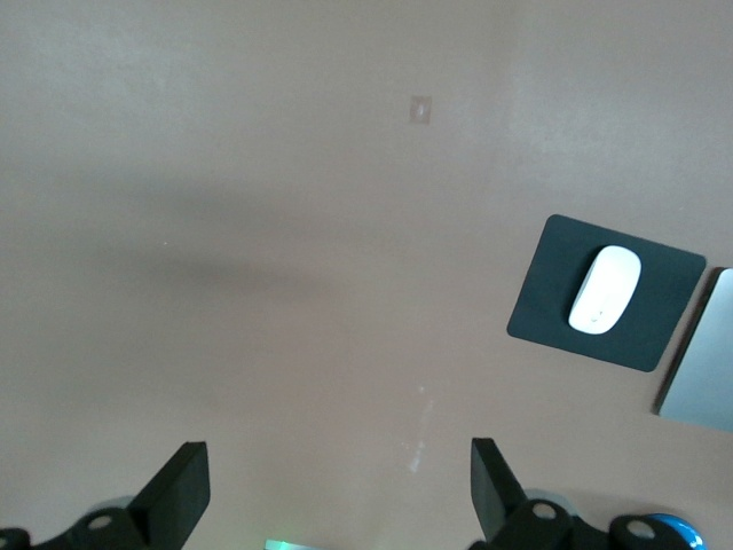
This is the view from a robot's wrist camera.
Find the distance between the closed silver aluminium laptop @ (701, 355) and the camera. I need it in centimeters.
Close to 56 centimeters.
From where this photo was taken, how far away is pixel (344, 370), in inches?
I'd estimate 23 inches.
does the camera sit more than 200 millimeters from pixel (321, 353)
Yes
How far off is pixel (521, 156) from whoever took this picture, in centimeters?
I'd estimate 51 centimeters.
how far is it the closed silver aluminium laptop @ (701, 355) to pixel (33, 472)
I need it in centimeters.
Close to 93 centimeters.
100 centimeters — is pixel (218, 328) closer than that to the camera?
Yes
